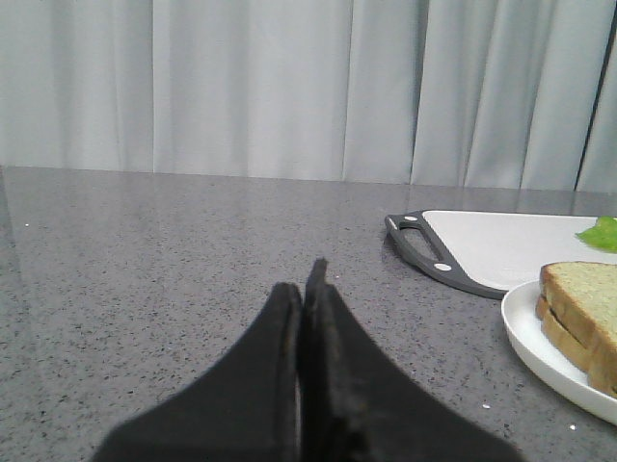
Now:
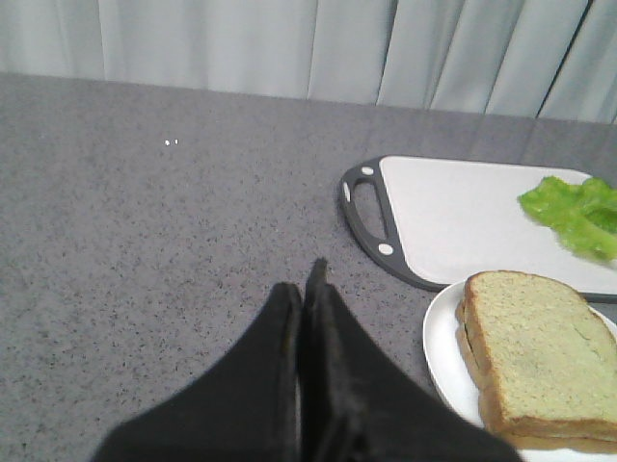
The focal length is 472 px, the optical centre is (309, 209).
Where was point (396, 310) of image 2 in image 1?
[466, 313]
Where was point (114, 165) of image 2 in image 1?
[158, 217]
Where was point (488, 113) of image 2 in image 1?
[524, 188]
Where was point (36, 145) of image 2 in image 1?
[84, 206]
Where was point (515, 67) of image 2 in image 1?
[543, 142]
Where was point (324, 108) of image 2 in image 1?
[359, 186]
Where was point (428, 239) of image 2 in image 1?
[488, 261]
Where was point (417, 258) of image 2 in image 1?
[479, 273]
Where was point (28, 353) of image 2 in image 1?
[56, 340]
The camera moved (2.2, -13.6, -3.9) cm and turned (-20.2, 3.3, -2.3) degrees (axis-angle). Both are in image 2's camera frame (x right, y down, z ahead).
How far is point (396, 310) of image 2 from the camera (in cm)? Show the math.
Match in image 1: (466, 313)
Lens distortion: small
Without the rotation = (466, 313) rotated by (20.2, -3.3, 2.3) degrees = (433, 150)
Parallax in y = 150 - 310 = -160 px
Pixels from centre = 150 - 209 = -59 px
Depth = (focal length * move down - pixels from centre * move ahead) / parallax = (472 * (-13.6) - (-59) * (-3.9)) / (-160) = (-6419.2 - 230.1) / (-160) = -6649.3 / (-160) = 41.6 cm
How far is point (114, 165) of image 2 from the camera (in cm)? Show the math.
Match in image 1: (158, 217)
Lens distortion: small
Without the rotation = (158, 217) rotated by (20.2, -3.3, 2.3) degrees = (120, 35)
Parallax in y = 35 - 165 = -130 px
Pixels from centre = 35 - 209 = -174 px
Depth = (focal length * move down - pixels from centre * move ahead) / parallax = (472 * (-13.6) - (-174) * (-3.9)) / (-130) = (-6419.2 - 678.6) / (-130) = -7097.8 / (-130) = 54.6 cm
